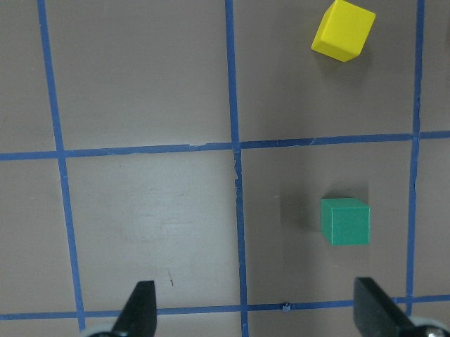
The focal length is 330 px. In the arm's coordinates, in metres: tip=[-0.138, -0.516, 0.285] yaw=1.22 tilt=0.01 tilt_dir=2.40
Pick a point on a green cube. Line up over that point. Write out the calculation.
Green cube: pixel (344, 215)
Going straight down, the gripper lands at: (236, 188)
Error right in the image ≈ 0.132 m
Error up in the image ≈ -0.027 m
Image right, in the arm's axes = (cos(yaw), sin(yaw)) = (cos(1.22), sin(1.22)) = (0.344, 0.939)
Image up, in the arm's axes = (-sin(yaw), cos(yaw)) = (-0.939, 0.344)
Move = error right × image right + error up × image up = 0.132 × (0.344, 0.939) + (-0.027) × (-0.939, 0.344) = (0.071, 0.115) m
Target = tip + move = (-0.138, -0.516) + (0.071, 0.115) = (-0.067, -0.401) m
Length of the move = √(0.071² + 0.115²) = 0.135 m
Lined up to begin with (within 0.02 m)? 0.135 ≥ 0.02, so no
